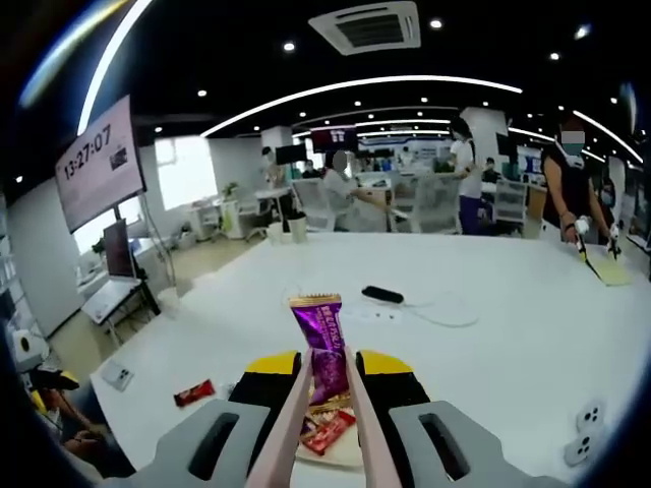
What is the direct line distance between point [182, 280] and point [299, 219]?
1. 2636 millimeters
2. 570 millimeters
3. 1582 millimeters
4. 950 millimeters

1.

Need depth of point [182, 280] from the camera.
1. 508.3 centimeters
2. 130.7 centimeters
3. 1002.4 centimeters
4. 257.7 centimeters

4.

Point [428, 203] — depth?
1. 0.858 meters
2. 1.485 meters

2.

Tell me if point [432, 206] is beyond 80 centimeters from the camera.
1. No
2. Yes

2.

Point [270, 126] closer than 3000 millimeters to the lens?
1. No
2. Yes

1.

